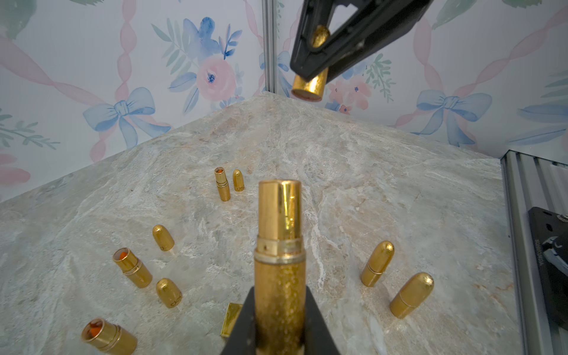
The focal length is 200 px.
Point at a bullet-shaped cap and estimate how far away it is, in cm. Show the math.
Pixel: (162, 237)
Edge pixels: (156, 225), (169, 249)
Size in pixels = √((169 - 156)² + (249 - 225)²) = 27 px
True size ≈ 4.0 cm
Distance from the camera = focal length × true size / size in pixels = 200 × 4.0 / 27 = 29.6 cm
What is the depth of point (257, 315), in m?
0.07
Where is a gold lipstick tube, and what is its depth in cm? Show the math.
Pixel: (279, 252)
Edge pixels: (254, 267), (305, 267)
Size in pixels = 305 - 254 = 51 px
True size ≈ 1.7 cm
Distance from the camera = focal length × true size / size in pixels = 200 × 1.7 / 51 = 6.7 cm
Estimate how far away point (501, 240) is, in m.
0.30
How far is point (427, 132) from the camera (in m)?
0.56
